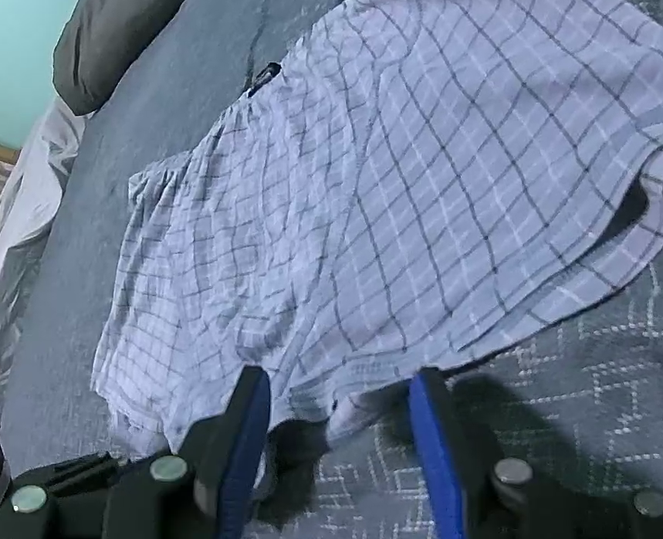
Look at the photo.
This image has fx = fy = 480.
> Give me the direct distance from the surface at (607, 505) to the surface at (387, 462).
0.081 m
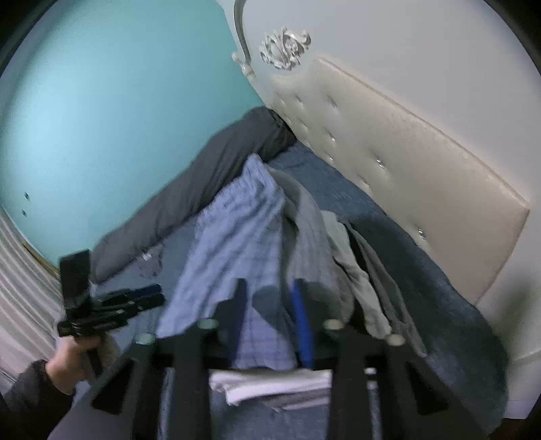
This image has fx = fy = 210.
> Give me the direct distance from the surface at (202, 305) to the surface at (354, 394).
0.137 m
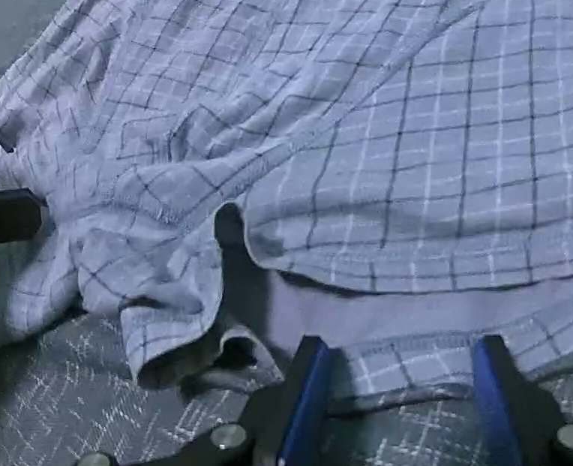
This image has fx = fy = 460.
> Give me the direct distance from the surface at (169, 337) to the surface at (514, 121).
0.117 m
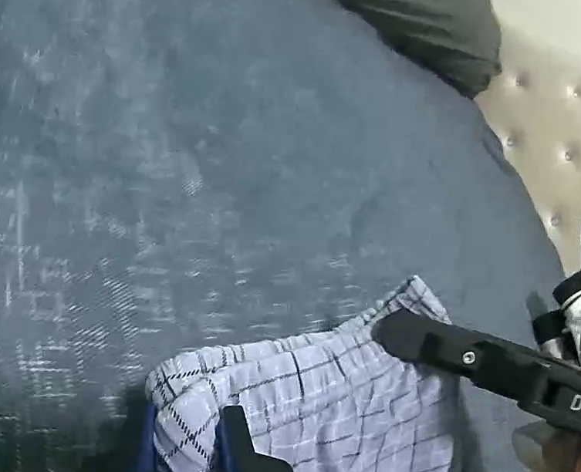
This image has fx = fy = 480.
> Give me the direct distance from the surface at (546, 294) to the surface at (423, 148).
0.328 m
